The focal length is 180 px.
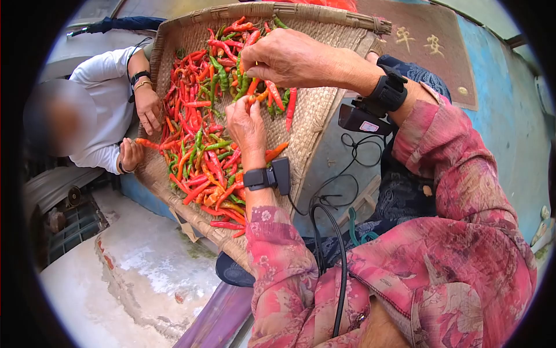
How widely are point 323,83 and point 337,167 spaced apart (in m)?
0.56

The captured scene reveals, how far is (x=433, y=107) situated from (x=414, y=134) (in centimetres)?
4.3

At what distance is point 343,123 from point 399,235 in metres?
0.17

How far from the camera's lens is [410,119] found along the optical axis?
161mm

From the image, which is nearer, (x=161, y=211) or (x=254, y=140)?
(x=254, y=140)

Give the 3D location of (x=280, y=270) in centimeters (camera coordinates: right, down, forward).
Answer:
(-1.8, 14.0, 24.4)

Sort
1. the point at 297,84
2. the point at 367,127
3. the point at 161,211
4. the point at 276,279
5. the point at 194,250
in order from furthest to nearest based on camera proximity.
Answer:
the point at 161,211, the point at 194,250, the point at 276,279, the point at 367,127, the point at 297,84

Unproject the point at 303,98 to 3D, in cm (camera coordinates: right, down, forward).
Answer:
(2.4, -16.8, 35.2)

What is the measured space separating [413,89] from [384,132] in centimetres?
7.2

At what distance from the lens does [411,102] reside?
0.482 feet

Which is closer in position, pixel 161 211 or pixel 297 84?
pixel 297 84

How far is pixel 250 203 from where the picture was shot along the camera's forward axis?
1.004 feet

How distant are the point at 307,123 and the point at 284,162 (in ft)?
0.32

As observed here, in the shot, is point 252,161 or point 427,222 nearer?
point 427,222

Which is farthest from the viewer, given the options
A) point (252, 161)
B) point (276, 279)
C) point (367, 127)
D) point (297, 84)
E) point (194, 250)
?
point (194, 250)

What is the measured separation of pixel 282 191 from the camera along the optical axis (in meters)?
0.34

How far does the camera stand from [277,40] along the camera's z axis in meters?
0.14

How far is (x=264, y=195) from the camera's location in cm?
31.1

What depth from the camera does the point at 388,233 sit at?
9.46 inches

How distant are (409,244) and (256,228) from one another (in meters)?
0.24

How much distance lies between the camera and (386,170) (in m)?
0.34

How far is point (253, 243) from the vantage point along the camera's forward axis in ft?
0.94

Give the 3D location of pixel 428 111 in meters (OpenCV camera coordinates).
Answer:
(0.151, -0.073, 0.144)
